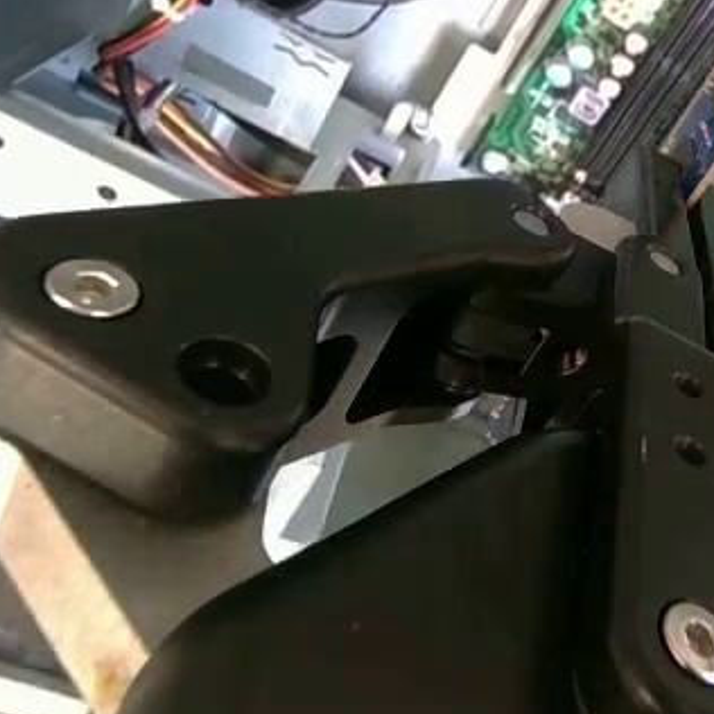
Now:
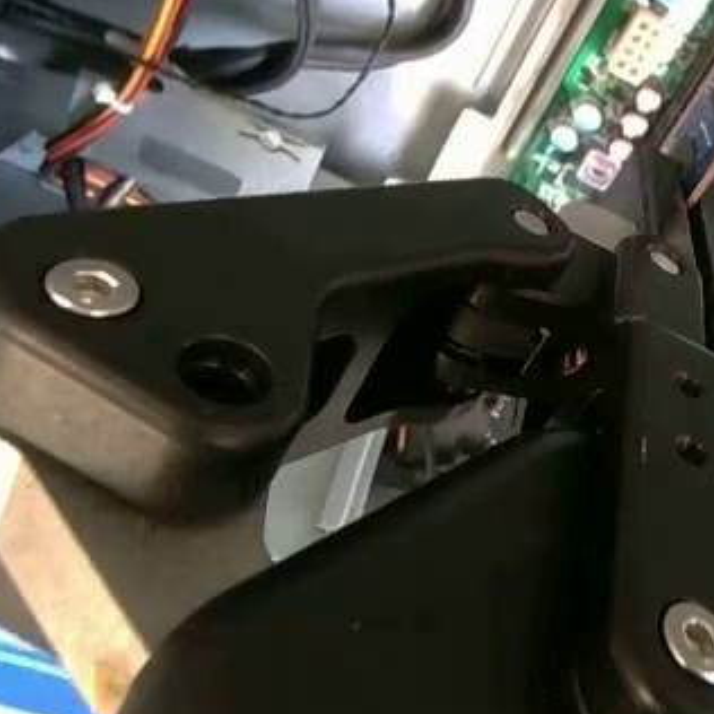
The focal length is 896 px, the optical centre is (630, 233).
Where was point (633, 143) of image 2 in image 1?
[620, 83]
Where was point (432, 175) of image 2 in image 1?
[436, 109]
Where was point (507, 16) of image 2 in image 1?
out of view
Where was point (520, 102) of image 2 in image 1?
[520, 42]
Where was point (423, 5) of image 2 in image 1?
out of view
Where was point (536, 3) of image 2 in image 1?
out of view
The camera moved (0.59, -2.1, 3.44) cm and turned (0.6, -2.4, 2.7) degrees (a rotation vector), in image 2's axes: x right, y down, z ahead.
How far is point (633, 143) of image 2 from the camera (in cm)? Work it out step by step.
In image 1: (620, 83)
Lens distortion: small
With the camera's turn undone = (620, 83) rotated by (-0.6, 2.4, -2.7) degrees = (651, 92)
Parallax in y = 92 - 143 = -51 px
Pixels from centre = 92 - 233 = -141 px
Depth = (focal length · move down - pixels from centre · move ahead) / parallax = (896 · (-2.1) - (-141) · 3.44) / (-51) = (-1881.6 - (-485.04)) / (-51) = -1396.56 / (-51) = 27.4 cm
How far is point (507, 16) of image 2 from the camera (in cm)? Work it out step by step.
In image 1: out of view, so can't triangulate
Estimated depth ≈ 27.4 cm
